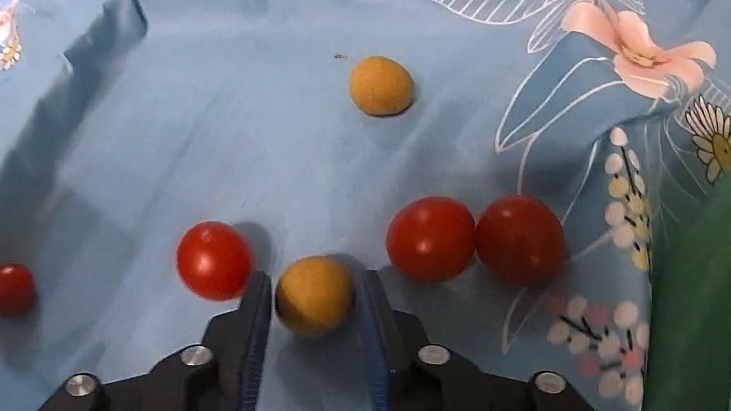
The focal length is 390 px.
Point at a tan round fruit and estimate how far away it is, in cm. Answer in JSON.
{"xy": [315, 295], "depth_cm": 11.2}
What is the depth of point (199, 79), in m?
0.204
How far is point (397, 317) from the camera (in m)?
0.097
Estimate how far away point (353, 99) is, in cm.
16.9
